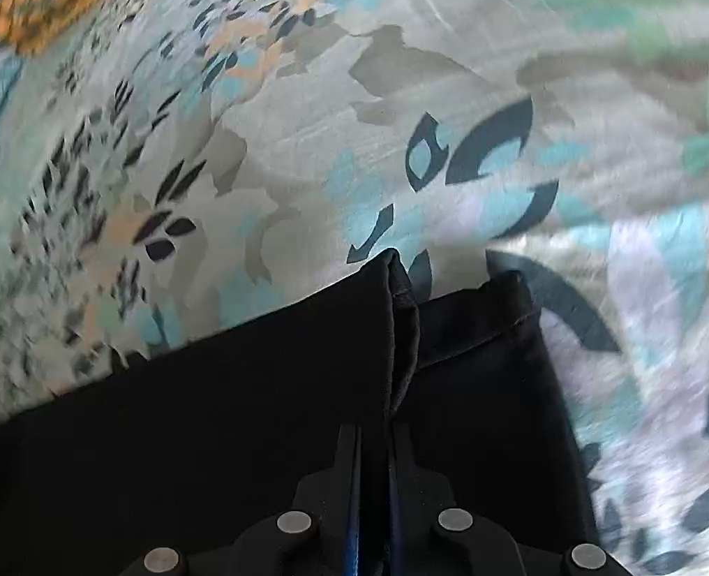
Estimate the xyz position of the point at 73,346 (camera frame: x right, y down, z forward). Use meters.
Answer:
(-0.237, 0.044, 0.307)

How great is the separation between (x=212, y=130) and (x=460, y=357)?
0.822ft

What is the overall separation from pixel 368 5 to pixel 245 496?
32.5 centimetres

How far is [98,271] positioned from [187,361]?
6.60 inches

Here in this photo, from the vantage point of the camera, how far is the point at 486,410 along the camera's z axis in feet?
0.480

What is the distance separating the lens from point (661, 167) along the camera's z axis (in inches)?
5.86

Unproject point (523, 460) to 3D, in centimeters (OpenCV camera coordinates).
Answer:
(5.8, 5.9, 13.2)

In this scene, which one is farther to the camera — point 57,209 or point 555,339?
point 57,209

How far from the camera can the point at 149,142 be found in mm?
344

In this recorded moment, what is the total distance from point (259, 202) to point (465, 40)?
15.7 cm

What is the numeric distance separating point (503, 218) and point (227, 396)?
0.152 meters

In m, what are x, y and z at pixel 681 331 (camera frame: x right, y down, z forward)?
(0.123, 0.014, 0.129)

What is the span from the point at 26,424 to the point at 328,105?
1.220ft

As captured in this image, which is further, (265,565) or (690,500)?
(690,500)

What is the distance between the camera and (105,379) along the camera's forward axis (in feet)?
0.863

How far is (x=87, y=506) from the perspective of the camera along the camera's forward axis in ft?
0.721

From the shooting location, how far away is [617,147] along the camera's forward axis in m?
0.161

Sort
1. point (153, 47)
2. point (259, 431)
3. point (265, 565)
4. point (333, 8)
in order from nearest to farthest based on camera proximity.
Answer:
point (265, 565) < point (259, 431) < point (333, 8) < point (153, 47)

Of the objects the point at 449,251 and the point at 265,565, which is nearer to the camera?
the point at 265,565

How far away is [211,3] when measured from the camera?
0.390 m

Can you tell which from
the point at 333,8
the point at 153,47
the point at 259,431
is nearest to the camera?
the point at 259,431

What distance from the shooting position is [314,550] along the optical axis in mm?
67

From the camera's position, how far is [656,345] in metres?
0.132
